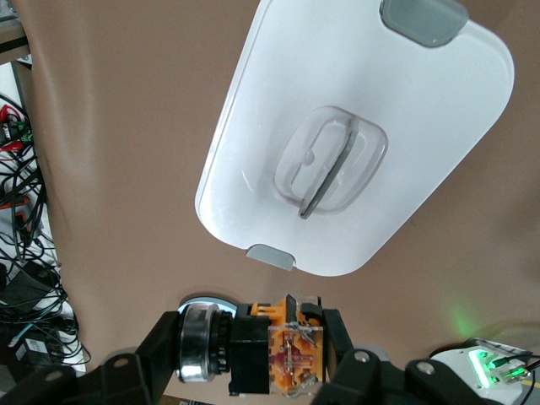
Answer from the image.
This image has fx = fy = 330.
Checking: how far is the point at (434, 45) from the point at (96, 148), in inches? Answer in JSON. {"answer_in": 19.9}
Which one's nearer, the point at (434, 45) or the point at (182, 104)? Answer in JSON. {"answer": "point at (434, 45)"}
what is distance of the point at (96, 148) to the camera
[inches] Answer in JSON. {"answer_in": 21.2}
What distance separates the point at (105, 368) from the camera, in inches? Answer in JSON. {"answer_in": 4.2}
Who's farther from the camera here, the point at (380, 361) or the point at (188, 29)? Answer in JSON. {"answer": "point at (188, 29)"}
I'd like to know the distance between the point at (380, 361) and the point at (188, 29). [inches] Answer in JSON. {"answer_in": 17.1}
